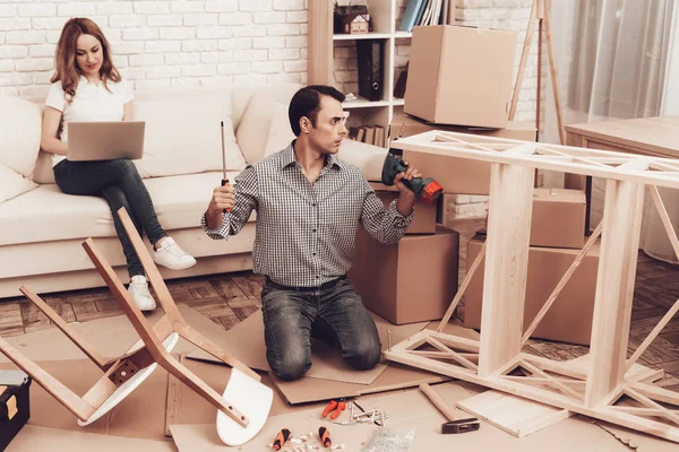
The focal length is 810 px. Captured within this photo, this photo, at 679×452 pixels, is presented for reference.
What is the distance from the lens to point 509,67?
272 centimetres

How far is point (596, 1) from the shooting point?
13.5 feet

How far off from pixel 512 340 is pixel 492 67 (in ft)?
2.98

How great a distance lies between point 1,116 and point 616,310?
2604 millimetres

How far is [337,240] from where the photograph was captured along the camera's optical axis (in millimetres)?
2736

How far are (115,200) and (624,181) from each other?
2.03m

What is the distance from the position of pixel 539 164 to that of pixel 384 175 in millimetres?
644

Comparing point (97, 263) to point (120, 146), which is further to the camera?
point (120, 146)

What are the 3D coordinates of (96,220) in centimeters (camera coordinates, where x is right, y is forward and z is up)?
(-98, 327, 2)

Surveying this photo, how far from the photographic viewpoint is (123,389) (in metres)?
2.22

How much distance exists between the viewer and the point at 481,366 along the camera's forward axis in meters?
2.51

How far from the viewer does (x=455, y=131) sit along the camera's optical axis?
279 cm

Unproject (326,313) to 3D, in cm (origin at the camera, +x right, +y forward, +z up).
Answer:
(-4, 272, -30)

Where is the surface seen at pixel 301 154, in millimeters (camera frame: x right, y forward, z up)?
(-128, 2721, 242)

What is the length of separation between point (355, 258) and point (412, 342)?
53 centimetres

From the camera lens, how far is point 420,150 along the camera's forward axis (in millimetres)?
2457

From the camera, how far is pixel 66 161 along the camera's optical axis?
3.41 m

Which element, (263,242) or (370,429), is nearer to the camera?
(370,429)

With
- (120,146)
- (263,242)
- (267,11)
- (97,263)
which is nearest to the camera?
(97,263)

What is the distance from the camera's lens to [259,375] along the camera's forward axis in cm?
255

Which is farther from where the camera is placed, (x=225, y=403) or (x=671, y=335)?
(x=671, y=335)

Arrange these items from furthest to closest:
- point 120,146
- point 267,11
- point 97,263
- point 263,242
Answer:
point 267,11 > point 120,146 > point 263,242 > point 97,263

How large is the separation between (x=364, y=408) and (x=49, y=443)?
2.95 feet
